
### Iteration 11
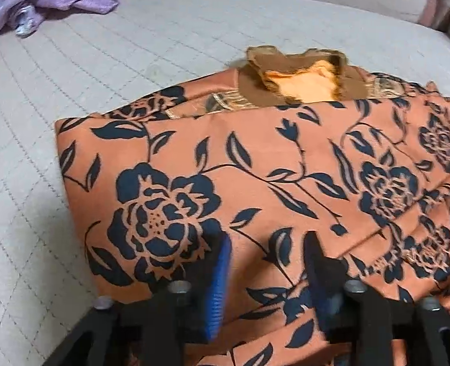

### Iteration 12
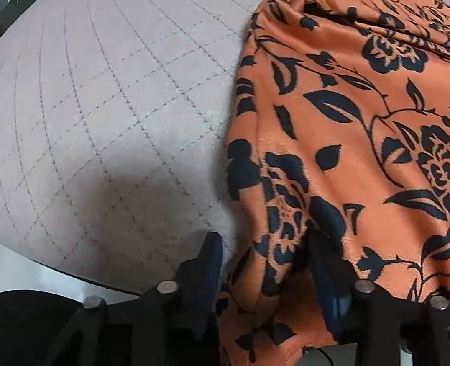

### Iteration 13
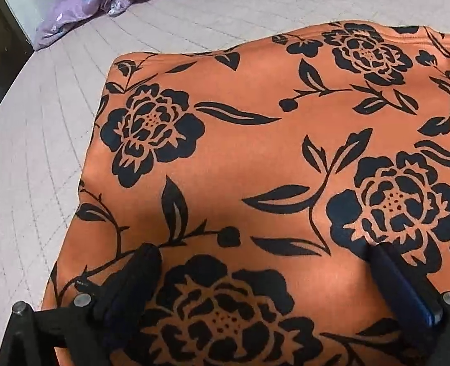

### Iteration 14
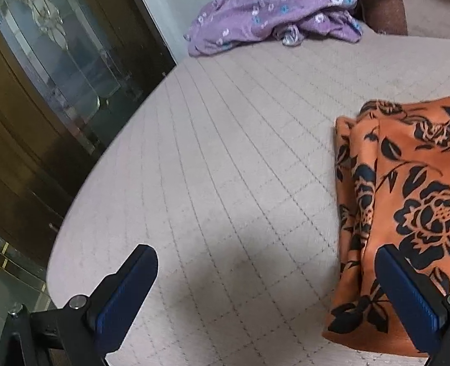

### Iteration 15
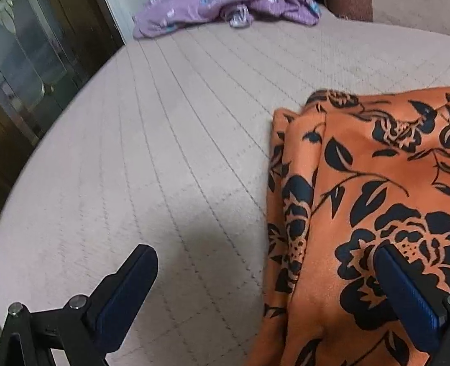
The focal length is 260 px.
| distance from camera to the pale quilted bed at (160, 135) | 0.31m |
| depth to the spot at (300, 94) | 0.28m |
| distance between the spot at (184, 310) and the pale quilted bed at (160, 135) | 0.21m |
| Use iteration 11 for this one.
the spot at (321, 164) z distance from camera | 0.19m |
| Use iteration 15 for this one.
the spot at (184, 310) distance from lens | 0.18m |
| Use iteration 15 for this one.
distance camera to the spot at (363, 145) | 0.16m |
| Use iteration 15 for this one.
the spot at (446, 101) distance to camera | 0.17m |
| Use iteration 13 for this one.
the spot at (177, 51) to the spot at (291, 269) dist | 0.26m |
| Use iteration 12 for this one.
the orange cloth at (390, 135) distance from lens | 0.12m |
